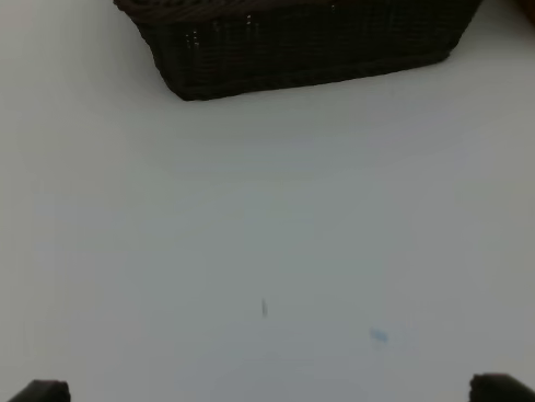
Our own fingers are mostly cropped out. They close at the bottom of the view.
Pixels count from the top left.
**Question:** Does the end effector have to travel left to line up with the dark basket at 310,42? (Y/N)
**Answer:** N

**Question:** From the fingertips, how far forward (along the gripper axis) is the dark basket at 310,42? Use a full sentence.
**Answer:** Looking down the gripper's axis, the fingertips are behind the dark basket at 310,42 by 43.7 cm.

